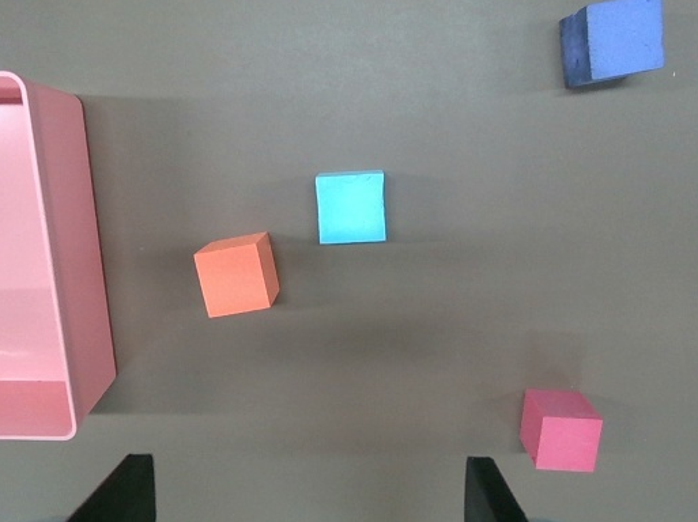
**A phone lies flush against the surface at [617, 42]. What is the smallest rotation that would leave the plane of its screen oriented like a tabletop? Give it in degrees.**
2

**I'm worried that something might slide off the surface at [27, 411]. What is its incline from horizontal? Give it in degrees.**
89

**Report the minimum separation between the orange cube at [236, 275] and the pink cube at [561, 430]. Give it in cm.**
28

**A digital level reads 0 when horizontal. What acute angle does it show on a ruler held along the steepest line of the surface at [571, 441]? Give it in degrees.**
1

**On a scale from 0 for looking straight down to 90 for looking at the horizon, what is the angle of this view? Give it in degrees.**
13

